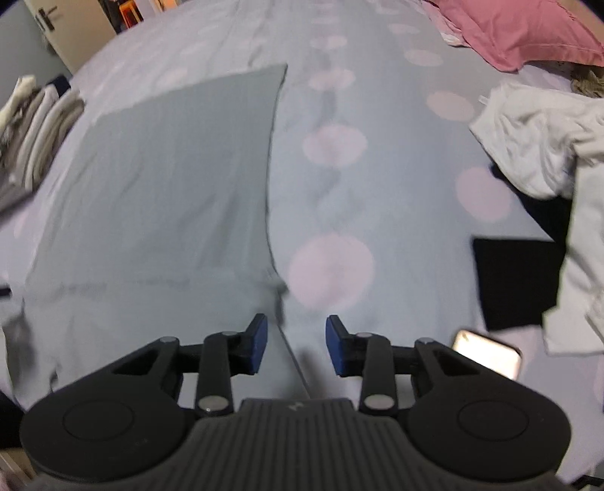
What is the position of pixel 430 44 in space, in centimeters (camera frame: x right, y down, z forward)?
(24.1, -38.2, 35.4)

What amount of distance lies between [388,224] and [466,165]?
0.400 ft

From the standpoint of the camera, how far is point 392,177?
256 millimetres

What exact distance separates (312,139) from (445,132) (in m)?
0.158

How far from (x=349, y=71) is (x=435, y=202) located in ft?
0.805

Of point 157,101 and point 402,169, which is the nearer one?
point 402,169

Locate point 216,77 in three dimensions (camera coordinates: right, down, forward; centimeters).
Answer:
(-13.7, -30.5, 39.4)

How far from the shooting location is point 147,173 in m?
0.324

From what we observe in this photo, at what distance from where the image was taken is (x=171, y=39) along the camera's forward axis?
57.2 cm

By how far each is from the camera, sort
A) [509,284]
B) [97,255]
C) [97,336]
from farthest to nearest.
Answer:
[97,255] > [97,336] > [509,284]

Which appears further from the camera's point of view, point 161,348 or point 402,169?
point 402,169

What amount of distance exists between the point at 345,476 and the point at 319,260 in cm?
20.3

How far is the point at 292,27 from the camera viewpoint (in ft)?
1.465

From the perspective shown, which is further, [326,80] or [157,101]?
[157,101]

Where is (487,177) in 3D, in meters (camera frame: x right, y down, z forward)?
(0.204, -0.085, 0.240)

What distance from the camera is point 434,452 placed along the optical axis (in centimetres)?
3.9

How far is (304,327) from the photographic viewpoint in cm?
21.6

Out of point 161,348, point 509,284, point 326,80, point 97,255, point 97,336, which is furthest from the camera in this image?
point 326,80

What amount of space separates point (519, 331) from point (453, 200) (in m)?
0.139

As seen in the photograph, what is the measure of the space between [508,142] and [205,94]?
437mm

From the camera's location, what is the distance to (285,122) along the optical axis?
1.021 ft

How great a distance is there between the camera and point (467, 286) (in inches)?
8.07

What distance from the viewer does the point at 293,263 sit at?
239 millimetres
